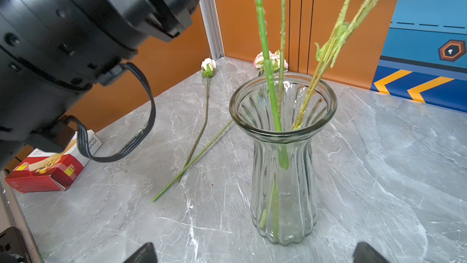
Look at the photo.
Distance from the fingertips to the vase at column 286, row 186: 13 cm.
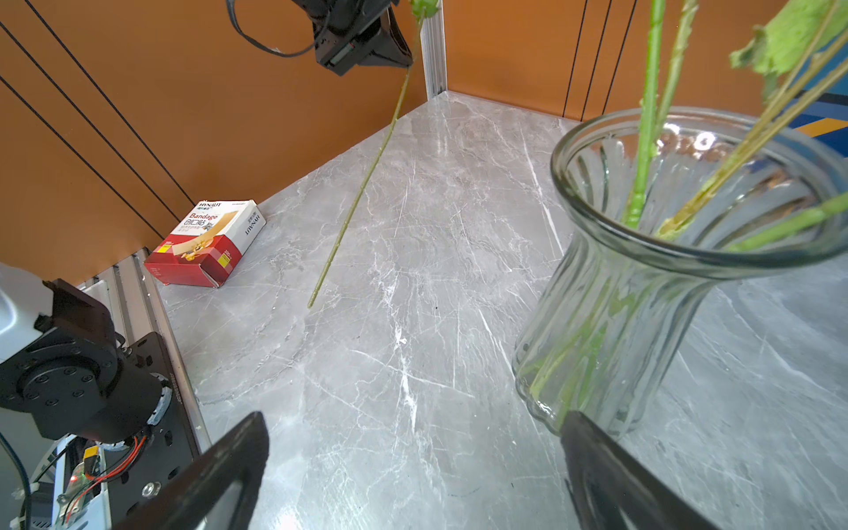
Distance from the fingertips to the red bandage box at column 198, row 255: 44 cm.
